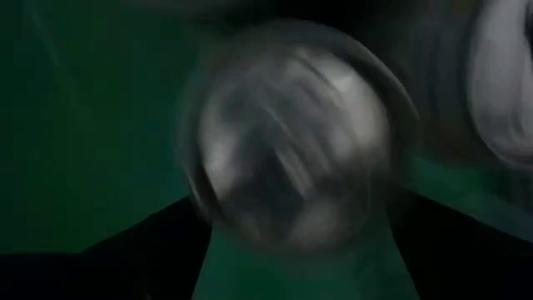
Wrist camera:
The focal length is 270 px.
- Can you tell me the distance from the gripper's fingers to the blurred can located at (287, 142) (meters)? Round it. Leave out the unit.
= 0.04
